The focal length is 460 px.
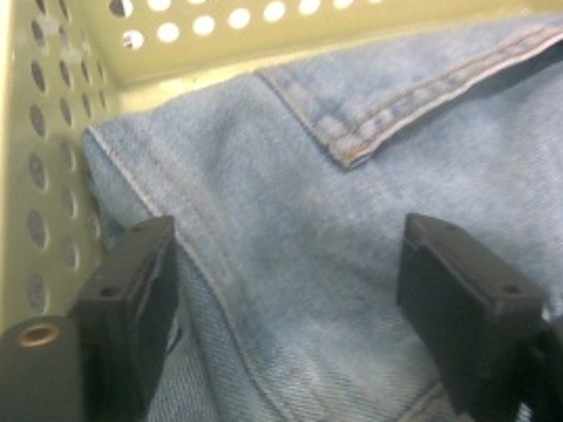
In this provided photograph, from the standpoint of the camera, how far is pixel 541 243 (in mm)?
112

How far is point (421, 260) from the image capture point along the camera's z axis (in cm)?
8.7

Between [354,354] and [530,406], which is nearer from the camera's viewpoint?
[530,406]

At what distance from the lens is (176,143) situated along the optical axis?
0.12m

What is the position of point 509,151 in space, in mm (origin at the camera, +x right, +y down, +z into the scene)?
(56, -15, 117)

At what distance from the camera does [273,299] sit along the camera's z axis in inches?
4.42

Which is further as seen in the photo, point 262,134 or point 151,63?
point 151,63

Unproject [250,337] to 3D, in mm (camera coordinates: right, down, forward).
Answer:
(-8, 30, 108)

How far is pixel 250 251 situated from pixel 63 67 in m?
0.09

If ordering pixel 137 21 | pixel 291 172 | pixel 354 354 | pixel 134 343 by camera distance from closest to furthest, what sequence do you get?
pixel 134 343, pixel 354 354, pixel 291 172, pixel 137 21

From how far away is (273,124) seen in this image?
0.403 feet

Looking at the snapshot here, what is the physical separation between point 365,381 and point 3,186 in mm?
88

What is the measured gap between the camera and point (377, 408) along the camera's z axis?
0.10 metres

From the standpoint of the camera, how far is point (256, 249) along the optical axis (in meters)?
0.12

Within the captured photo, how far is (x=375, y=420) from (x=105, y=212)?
8.6 cm

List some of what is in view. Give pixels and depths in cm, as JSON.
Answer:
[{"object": "basket", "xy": [36, 128], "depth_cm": 11.0}, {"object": "blue denim garment", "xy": [388, 232], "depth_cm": 10.2}]

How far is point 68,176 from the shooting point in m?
0.12
